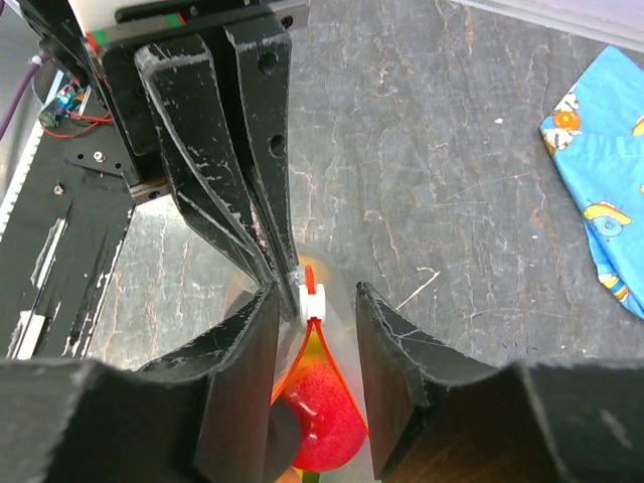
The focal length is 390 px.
How far is point (x=280, y=238) beyond the white slider at (x=310, y=298) as seen from the camera? (Unit: cm)

2.8 cm

Depth estimate for the red round fruit at (x=324, y=424), please. (Unit: cm)

24.5 cm

Distance of point (x=149, y=178) from the lens? (Unit: cm)

19.0 cm

Depth of point (x=260, y=318) from the viewer? (Unit: cm)

10.7 cm

How far from the camera would you say point (x=32, y=62) is? (Unit: cm)

42.0 cm

Between point (x=41, y=274) and point (x=65, y=432), which is at greater depth?

point (x=41, y=274)

